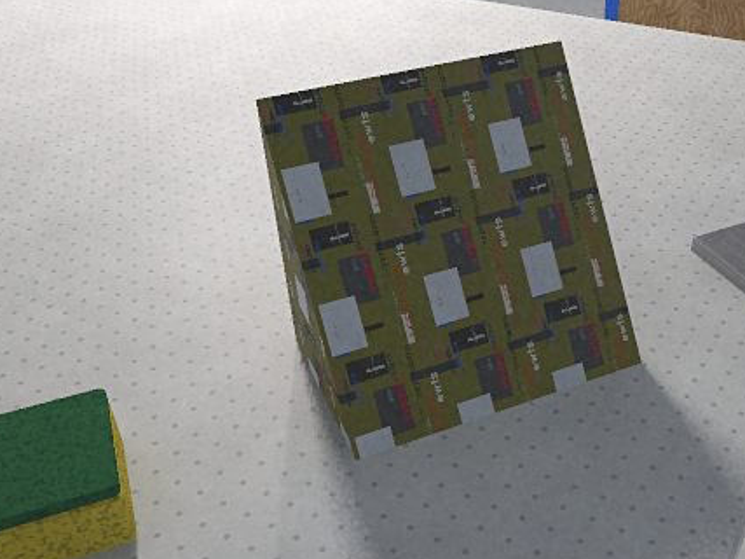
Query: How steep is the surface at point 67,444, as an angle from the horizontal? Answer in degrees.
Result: 0°
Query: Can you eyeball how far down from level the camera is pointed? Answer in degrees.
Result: 35°
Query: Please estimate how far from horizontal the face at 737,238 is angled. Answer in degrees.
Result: 0°
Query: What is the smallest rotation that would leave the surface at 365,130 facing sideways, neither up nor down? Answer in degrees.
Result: 35°
